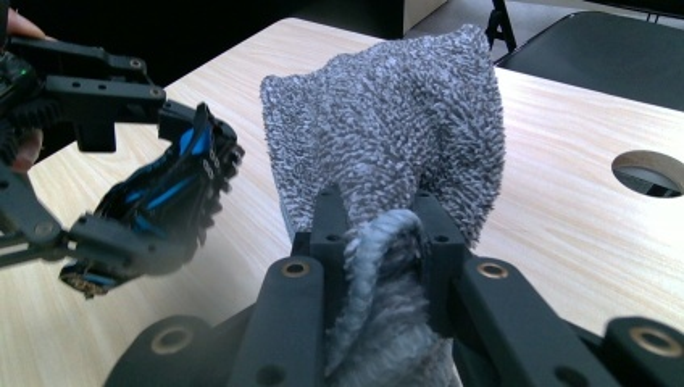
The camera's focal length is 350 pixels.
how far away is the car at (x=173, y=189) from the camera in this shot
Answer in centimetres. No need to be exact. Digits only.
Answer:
14
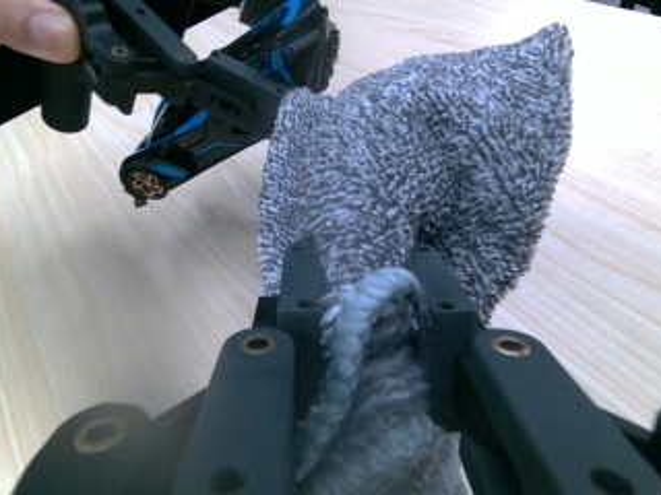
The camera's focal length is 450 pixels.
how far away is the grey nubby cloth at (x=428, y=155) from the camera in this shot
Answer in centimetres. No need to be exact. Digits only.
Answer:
11
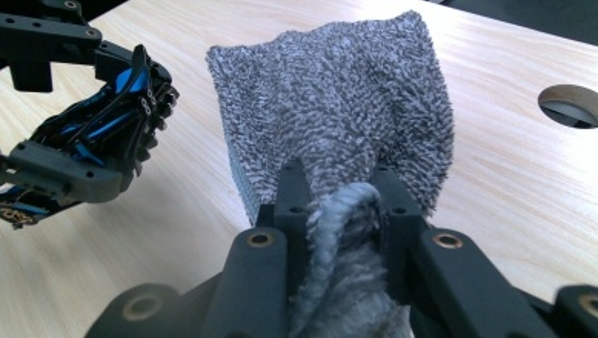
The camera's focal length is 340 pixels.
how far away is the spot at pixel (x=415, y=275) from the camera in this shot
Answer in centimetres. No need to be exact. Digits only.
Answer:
7
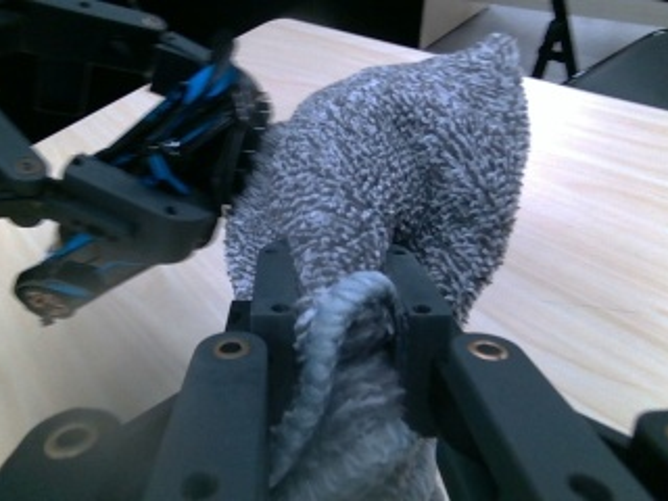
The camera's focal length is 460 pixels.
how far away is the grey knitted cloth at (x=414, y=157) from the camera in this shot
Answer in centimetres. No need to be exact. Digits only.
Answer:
11
